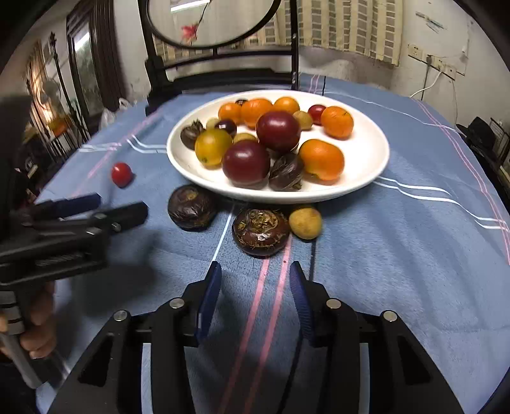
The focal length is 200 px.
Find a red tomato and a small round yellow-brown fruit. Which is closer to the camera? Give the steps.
Red tomato: at (121, 171), depth ≈ 19.5 cm
Small round yellow-brown fruit: at (305, 220), depth ≈ 13.2 cm
Comparison: 13.2 < 19.5
Answer: small round yellow-brown fruit
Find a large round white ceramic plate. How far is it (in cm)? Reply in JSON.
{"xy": [367, 148], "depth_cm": 19.0}
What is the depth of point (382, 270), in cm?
12.0
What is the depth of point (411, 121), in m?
0.289
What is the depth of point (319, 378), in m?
0.083
